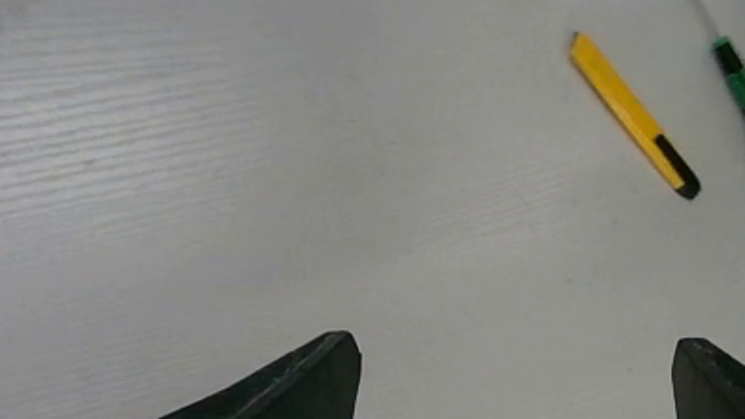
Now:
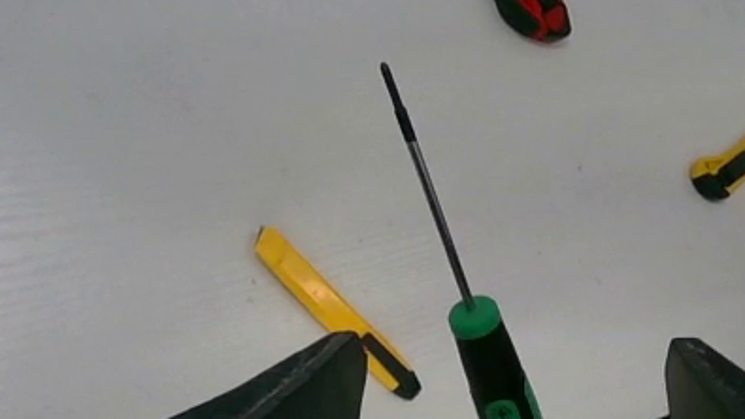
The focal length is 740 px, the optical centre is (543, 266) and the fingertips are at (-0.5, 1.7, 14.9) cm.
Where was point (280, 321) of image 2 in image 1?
[588, 118]
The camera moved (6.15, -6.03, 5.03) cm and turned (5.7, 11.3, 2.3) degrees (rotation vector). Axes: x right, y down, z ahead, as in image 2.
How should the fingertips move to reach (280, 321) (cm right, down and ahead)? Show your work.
Same point in image 1: (588, 118)
Lens distortion: small
Without the rotation = (588, 118) rotated by (-5.7, -11.3, -2.3) degrees = (437, 194)
Parallax in x = 437 - 280 = 157 px
Pixels from centre = 437 - 543 = -106 px
Depth = (focal length * move right - pixels from centre * move ahead) / parallax = (740 * 6.15 - (-106) * 5.03) / 157 = (4551 - (-533.18)) / 157 = 5084.18 / 157 = 32.4 cm
Right of the camera = (x - centre x) * depth / focal length = (280 - 543) * 32.4 / 740 = -11.5 cm
Down from the camera = (y - centre y) * depth / focal length = (321 - 266) * 32.4 / 740 = 2.4 cm
From the fingertips = (right, down, depth) - fingertips = (-11.5, 2.4, 32.4) - (-0.5, 1.7, 14.9) = (-11.0, 0.7, 17.5) cm
If I closed now, would that point be between the fingertips? no
